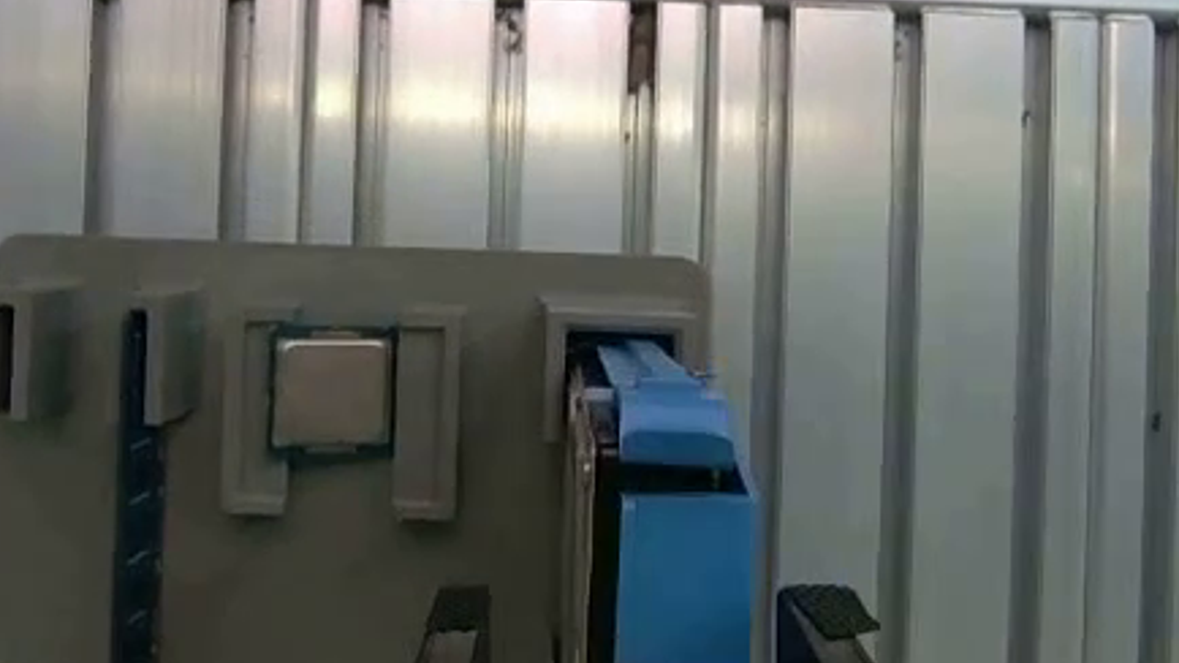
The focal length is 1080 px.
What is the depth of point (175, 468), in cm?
31.0
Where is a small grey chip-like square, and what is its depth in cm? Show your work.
Location: (332, 379)
Edges: (275, 391), (387, 391)
Apparent size = 387 - 275 = 112 px
Real size: about 3.1 cm
Depth = focal length * real size / apparent size = 1080 * 3.1 / 112 = 29.9 cm
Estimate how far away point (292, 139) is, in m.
0.32
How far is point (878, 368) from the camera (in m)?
0.32
